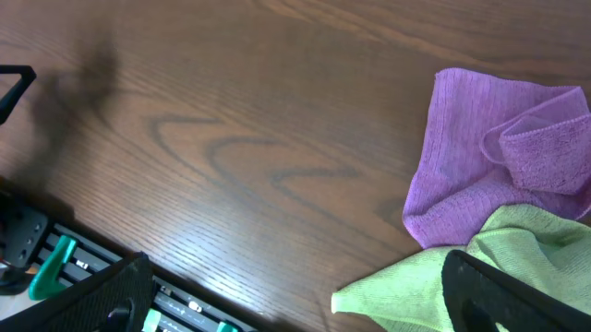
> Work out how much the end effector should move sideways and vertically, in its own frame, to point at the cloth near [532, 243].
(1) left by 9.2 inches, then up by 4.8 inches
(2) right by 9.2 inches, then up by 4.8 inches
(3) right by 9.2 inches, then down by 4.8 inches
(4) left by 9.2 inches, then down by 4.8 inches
3
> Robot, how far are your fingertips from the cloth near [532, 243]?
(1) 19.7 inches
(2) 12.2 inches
2
